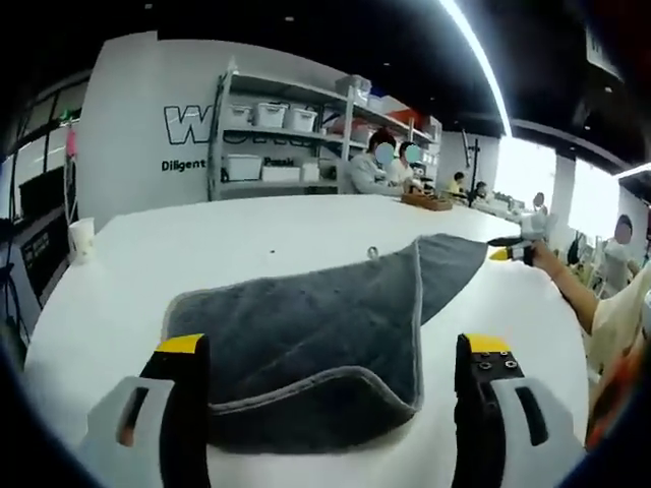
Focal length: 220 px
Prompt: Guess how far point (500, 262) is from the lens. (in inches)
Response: Approximately 17.8 inches.

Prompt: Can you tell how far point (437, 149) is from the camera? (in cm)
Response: Approximately 454.0 centimetres.

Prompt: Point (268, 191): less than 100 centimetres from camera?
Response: Nope.

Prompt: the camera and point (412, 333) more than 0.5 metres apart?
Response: Nope.

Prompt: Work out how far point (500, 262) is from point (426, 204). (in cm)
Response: Approximately 76.9 centimetres.

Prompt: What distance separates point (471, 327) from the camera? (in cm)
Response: Approximately 22.0 centimetres.

